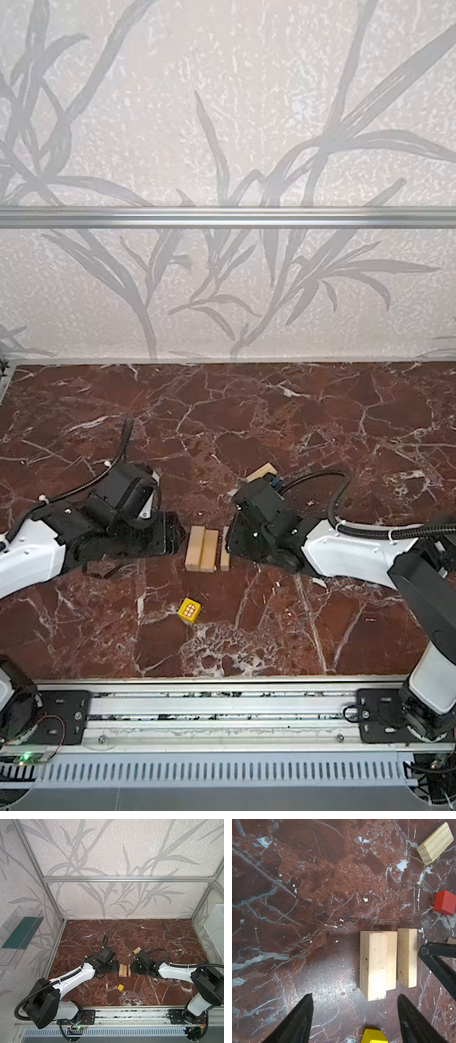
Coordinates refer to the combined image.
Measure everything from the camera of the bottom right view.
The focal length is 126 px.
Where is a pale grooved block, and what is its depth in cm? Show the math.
Location: (435, 843)
Edges: (421, 858), (450, 830)
Apparent size = √((450 - 421)² + (858 - 830)²) = 40 px
True size ≈ 6.3 cm
Depth = focal length × true size / apparent size = 126 × 6.3 / 40 = 19.8 cm
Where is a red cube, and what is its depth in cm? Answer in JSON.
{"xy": [445, 902], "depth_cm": 20.1}
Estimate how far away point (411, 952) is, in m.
0.167
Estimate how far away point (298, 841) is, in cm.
14.0
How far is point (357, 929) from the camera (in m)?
0.169
